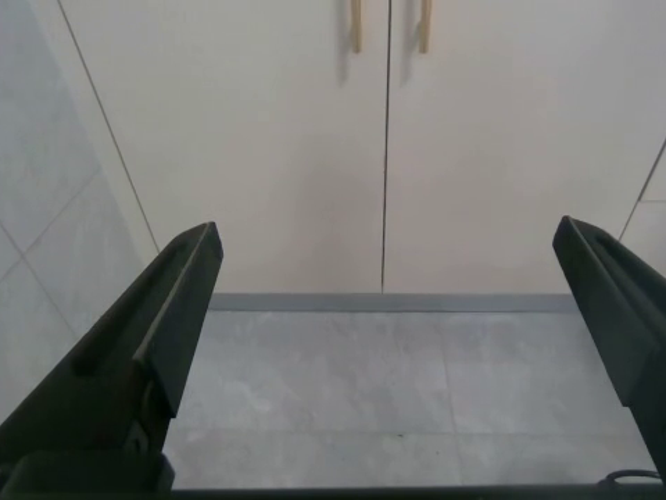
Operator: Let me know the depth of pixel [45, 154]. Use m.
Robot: 0.607 m
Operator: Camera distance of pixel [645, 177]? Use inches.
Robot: 26.6 in
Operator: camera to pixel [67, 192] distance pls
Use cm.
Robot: 65.2 cm
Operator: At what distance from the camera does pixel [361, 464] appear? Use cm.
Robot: 77.7 cm
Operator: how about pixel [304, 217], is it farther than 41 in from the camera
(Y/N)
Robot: N
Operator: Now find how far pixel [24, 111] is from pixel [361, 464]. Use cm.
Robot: 71.9 cm
